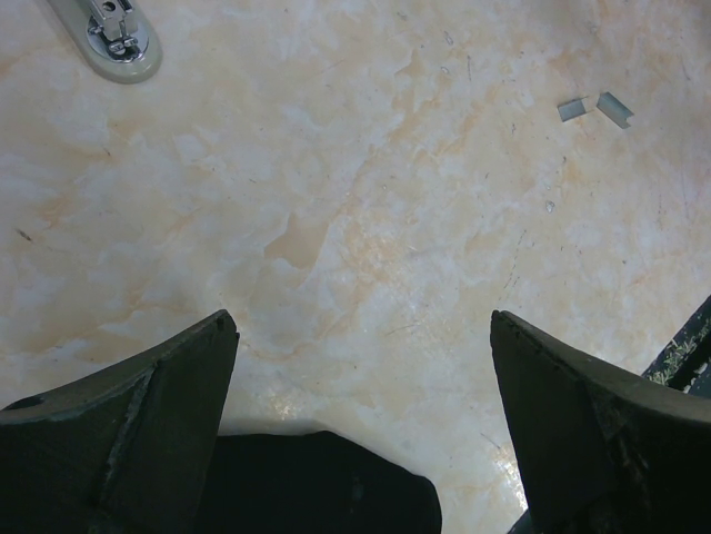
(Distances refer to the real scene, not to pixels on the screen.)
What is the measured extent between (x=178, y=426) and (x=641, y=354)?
380 millimetres

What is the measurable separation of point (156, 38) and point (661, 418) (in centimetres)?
27.5

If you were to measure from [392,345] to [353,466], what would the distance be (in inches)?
2.93

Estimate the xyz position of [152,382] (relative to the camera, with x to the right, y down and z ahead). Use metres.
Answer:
(-0.044, 0.024, 0.092)

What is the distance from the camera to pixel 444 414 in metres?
0.285

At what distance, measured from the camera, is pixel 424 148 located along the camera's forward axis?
0.971ft

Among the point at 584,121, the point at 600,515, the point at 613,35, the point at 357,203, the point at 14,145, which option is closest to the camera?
the point at 600,515

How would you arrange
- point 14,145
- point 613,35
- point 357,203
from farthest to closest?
point 613,35
point 357,203
point 14,145

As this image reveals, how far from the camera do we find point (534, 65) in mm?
341

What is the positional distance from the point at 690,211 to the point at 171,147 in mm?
443

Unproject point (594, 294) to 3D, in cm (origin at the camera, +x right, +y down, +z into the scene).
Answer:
(18.7, 2.1, 34.5)

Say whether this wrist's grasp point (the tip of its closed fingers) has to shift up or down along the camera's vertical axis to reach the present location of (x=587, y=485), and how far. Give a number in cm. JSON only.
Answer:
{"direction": "down", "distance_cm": 2.3}

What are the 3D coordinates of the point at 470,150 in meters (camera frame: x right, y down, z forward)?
(0.078, -0.084, 0.311)

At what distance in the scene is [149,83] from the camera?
0.766 ft

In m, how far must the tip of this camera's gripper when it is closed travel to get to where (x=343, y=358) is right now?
0.119

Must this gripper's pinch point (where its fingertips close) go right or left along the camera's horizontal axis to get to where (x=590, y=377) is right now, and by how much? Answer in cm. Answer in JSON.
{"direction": "right", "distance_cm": 4.6}

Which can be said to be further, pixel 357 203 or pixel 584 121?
pixel 584 121

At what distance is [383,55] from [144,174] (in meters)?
0.171

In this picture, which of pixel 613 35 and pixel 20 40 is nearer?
pixel 20 40

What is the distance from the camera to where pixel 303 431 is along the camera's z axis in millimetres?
250

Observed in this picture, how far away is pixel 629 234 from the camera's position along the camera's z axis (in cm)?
36.6

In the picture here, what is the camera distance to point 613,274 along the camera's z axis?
1.165ft

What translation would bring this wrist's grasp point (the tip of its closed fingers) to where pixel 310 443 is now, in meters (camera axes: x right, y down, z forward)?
(-0.029, 0.077, 0.087)

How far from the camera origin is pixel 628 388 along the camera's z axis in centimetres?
8.1

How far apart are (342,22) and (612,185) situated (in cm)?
25.5

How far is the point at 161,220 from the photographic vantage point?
0.230 m
